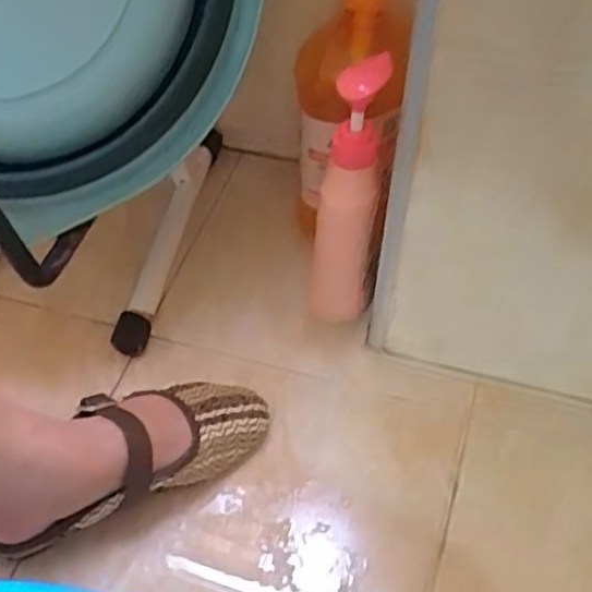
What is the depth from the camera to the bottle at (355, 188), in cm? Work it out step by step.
Edge pixels: (367, 57), (333, 324)
Real size parallel to the image plane ≈ 22.4 cm
Size in pixels = √((367 − 333)² + (324 − 57)²) = 269 px
Focal length ≈ 720 px
Distance = focal length × real size / size in pixels = 720 × 22.4 / 269 = 60.0 cm
